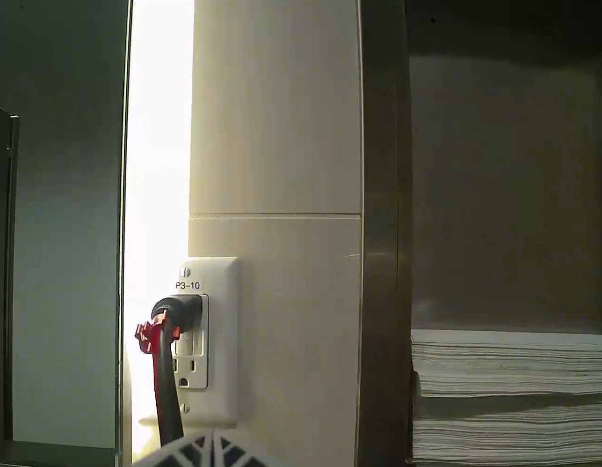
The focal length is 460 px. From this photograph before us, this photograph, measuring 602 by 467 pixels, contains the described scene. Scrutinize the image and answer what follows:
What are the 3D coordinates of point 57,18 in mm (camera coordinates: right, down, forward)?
(-155, -148, 284)

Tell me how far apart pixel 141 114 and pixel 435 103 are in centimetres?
26.2

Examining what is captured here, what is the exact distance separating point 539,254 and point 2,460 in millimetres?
460

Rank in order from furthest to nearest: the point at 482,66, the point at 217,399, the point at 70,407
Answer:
the point at 482,66, the point at 217,399, the point at 70,407

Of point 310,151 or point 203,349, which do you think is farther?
point 310,151

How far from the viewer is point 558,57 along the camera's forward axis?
1.463ft

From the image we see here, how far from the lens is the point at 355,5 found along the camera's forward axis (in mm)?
356

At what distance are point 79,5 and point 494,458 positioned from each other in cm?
43.3

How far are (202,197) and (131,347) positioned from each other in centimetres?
11.9

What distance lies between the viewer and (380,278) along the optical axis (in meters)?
0.324

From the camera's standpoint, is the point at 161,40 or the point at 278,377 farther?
the point at 161,40

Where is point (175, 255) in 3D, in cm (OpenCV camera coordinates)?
(-8.8, 1.3, 32.0)

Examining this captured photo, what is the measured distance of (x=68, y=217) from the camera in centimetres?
27.0

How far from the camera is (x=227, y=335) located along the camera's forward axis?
1.015ft

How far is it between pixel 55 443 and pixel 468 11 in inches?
19.58

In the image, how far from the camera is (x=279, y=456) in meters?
0.304

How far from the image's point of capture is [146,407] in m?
0.301

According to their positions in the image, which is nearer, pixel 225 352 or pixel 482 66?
pixel 225 352

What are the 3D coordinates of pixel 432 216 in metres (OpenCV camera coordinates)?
(0.116, -0.015, 0.422)

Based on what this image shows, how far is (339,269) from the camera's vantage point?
0.327m

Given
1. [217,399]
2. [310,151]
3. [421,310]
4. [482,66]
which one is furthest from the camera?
[482,66]

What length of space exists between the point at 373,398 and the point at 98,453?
188mm

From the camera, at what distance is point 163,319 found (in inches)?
9.41
